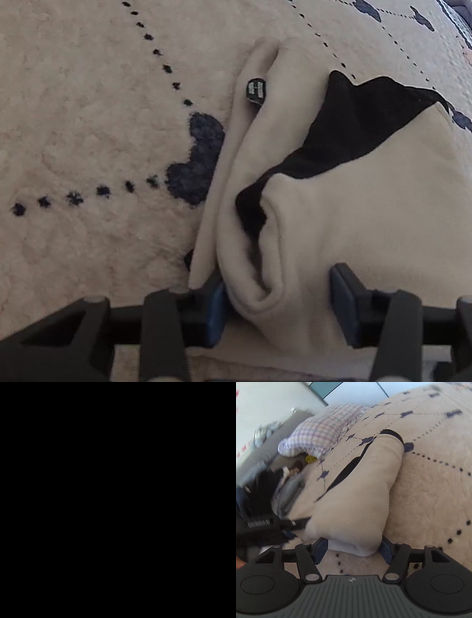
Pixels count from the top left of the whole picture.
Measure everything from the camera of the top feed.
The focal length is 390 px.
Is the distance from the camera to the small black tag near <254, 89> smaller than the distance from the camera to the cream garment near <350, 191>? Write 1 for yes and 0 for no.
0
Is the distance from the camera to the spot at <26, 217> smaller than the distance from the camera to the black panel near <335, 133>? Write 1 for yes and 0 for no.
1
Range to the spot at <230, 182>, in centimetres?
17.6cm
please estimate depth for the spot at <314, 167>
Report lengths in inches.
7.3in
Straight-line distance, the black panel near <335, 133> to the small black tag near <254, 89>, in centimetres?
5.5cm
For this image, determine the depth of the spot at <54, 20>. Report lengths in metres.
0.205m
